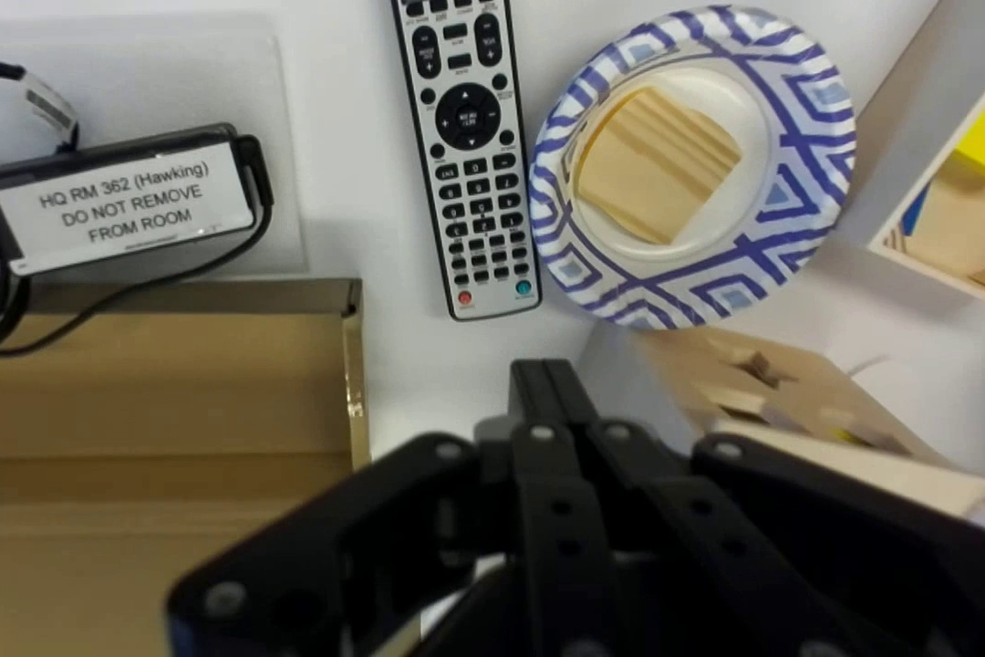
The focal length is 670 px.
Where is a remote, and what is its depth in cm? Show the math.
Pixel: (454, 30)
Edges: (422, 162), (522, 144)
Size in pixels = √((522 − 422)² + (162 − 144)²) = 102 px
Actual size ≈ 5.0 cm
Depth = focal length × actual size ÷ size in pixels = 670 × 5.0 ÷ 102 = 32.8 cm
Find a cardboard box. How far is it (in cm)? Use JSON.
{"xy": [94, 457], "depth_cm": 41.1}
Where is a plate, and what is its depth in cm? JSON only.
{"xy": [730, 57], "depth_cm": 31.0}
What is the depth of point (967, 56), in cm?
29.6
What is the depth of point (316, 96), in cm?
32.7
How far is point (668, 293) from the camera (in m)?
0.359
